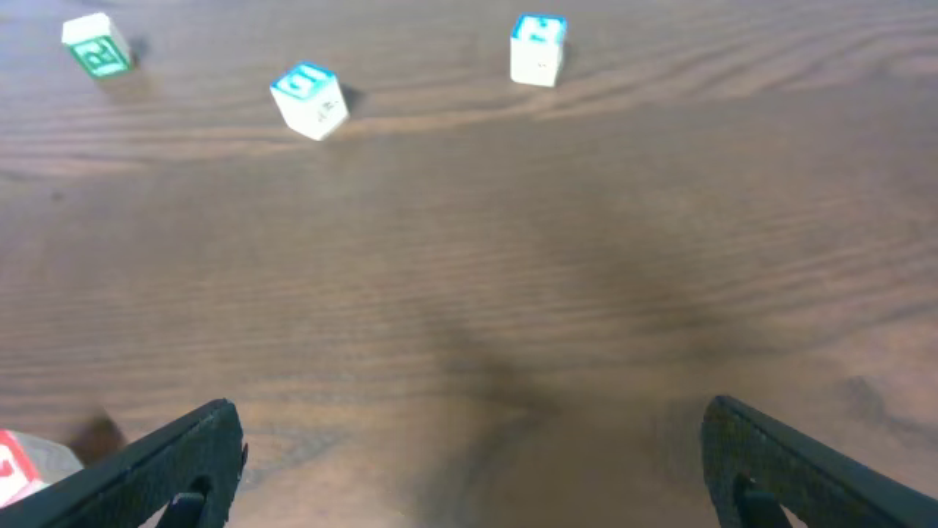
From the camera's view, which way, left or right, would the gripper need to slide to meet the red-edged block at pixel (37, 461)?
left
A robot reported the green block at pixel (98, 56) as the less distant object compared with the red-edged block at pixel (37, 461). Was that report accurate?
no
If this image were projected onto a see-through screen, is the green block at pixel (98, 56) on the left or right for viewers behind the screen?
right
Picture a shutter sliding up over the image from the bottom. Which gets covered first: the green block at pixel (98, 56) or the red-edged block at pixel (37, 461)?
the red-edged block
